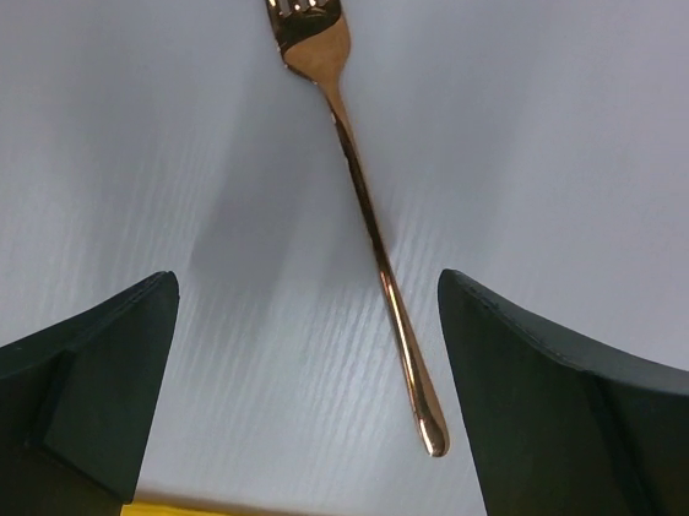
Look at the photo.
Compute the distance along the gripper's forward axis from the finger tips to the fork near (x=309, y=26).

6.1 cm or so.

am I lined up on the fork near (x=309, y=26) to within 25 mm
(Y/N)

N

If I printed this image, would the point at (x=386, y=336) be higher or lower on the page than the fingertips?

In the image, the point at (x=386, y=336) appears lower than the fingertips.

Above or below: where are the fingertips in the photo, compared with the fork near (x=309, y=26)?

In the photo, the fingertips are below the fork near (x=309, y=26).

